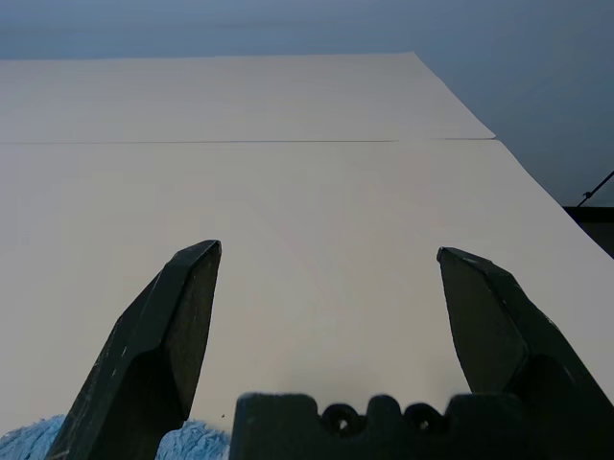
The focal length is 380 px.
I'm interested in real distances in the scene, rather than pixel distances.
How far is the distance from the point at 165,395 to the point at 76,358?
0.586ft

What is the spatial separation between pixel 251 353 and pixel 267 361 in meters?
0.011

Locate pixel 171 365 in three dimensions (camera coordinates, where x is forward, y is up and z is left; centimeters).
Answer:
(7.5, -2.7, 2.6)

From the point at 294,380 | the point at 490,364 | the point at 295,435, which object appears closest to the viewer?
the point at 295,435

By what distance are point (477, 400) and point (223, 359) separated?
173 millimetres

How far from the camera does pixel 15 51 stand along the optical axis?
0.810 meters

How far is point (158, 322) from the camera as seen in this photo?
76 mm

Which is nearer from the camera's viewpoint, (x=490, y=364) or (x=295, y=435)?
(x=295, y=435)

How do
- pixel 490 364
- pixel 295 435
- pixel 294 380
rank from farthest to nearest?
pixel 294 380 > pixel 490 364 > pixel 295 435

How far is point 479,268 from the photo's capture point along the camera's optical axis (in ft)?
0.326

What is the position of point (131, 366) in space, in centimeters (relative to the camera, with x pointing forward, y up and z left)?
(6.7, -2.4, 3.0)

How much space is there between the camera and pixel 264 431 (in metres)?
0.056

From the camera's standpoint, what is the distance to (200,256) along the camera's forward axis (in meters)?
0.100

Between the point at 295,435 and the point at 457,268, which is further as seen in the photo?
the point at 457,268

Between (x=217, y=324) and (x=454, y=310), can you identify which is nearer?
(x=454, y=310)

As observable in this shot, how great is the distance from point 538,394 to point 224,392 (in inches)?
6.20

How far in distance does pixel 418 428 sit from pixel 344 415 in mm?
12

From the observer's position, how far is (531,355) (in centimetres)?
7.5

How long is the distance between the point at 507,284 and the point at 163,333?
8.0cm

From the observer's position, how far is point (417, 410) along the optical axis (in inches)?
2.40

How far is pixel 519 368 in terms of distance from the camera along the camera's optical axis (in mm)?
78

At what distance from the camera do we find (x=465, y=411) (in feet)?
0.198

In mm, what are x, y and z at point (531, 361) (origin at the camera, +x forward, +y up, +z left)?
(75, -27, -46)
